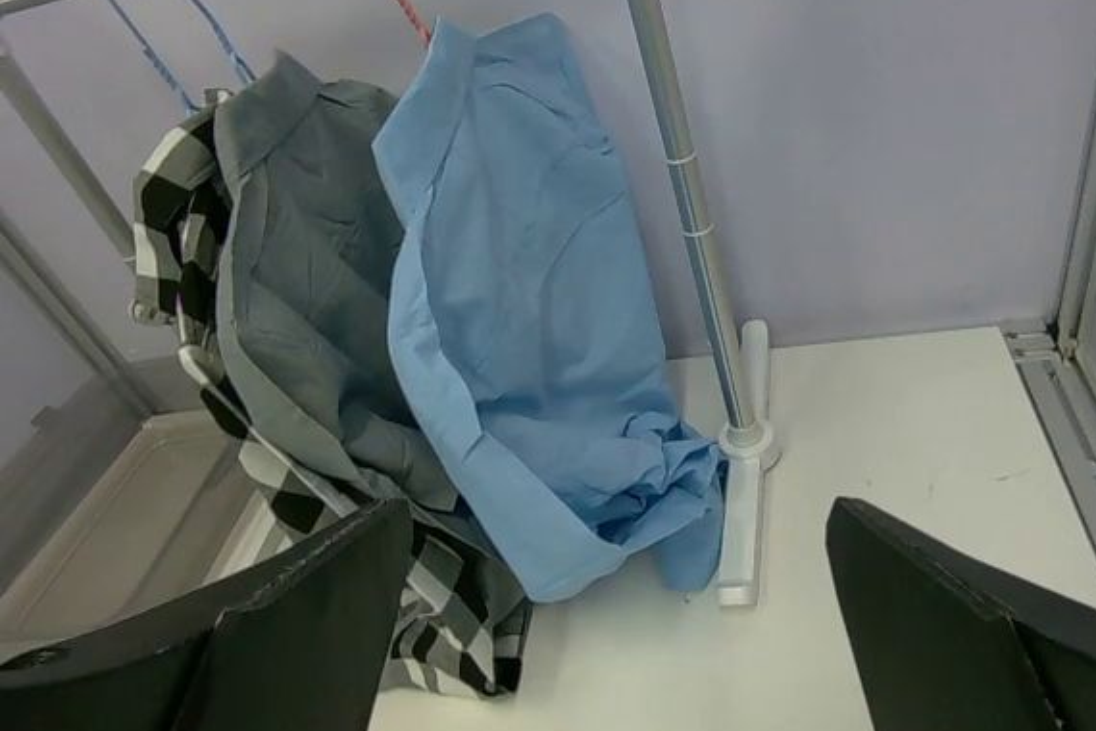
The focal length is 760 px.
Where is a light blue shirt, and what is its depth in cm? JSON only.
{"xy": [527, 352], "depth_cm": 57.1}
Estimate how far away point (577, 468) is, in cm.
57.4
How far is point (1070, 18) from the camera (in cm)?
62.4
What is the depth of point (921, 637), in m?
0.104
